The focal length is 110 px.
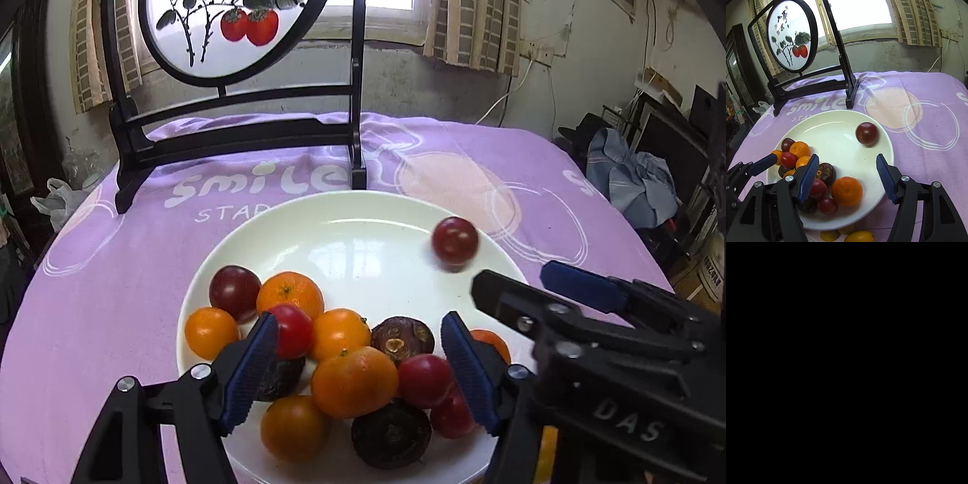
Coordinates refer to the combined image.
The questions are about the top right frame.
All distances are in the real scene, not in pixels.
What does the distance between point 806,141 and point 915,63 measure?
3.164 ft

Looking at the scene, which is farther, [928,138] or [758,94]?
[758,94]

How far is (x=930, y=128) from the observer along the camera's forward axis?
192mm

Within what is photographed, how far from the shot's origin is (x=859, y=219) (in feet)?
0.326

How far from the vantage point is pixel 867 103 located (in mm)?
315

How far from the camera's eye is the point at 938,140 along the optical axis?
16.8 centimetres

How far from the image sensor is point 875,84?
369 millimetres

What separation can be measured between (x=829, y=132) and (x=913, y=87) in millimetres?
279

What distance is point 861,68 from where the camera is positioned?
0.907m

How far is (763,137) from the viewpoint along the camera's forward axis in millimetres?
329

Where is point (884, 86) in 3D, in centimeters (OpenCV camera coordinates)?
(12.0, -11.4, 34.4)

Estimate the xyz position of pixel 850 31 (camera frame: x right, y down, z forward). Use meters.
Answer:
(0.026, -0.731, 0.724)

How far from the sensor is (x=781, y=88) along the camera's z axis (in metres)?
0.461

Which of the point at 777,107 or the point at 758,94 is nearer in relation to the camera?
the point at 777,107

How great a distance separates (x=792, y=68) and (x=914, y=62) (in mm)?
882

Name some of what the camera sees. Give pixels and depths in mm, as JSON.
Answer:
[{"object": "plate", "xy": [828, 122], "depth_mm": 274}, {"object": "cloth", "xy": [931, 158], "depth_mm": 153}, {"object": "dark red fruit", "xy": [866, 134], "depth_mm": 190}]

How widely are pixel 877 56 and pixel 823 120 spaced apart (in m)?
0.794

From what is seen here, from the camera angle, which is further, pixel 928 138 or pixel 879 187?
pixel 928 138
